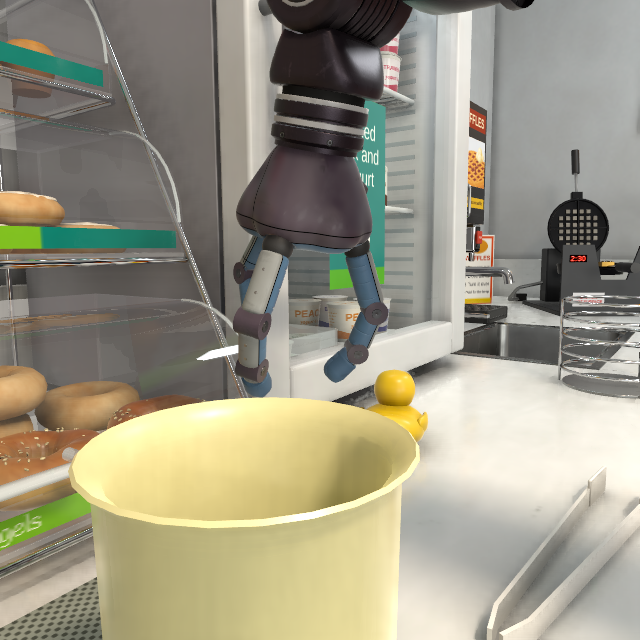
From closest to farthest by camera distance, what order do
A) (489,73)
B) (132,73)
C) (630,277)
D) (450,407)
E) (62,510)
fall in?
(62,510), (132,73), (450,407), (630,277), (489,73)

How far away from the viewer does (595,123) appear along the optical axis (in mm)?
2064

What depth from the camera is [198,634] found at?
0.130m

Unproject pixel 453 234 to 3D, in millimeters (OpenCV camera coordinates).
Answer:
(218, -140, 898)

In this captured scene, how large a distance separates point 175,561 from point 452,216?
0.838 m

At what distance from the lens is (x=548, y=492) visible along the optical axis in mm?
456

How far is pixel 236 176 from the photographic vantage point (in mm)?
511

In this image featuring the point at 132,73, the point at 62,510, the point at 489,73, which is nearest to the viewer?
the point at 62,510

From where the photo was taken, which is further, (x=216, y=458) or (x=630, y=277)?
(x=630, y=277)

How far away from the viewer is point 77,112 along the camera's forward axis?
59.6 centimetres

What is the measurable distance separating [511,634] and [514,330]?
124.5 centimetres

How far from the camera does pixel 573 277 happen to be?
5.272 ft

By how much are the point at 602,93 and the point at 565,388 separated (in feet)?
5.609

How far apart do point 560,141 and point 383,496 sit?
2.326 m

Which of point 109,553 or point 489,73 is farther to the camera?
point 489,73

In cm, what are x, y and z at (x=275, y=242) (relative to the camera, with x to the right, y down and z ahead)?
(-2.7, -4.7, 33.3)

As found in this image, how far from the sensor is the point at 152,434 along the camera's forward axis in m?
0.195

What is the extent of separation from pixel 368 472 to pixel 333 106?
22.0 centimetres

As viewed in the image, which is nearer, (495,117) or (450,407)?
(450,407)

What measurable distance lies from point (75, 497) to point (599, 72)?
2.316m

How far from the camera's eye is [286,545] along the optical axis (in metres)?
0.128

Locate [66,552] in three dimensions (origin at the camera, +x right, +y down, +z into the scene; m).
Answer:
(-0.171, 0.157, 0.371)

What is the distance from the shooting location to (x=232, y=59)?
498 mm
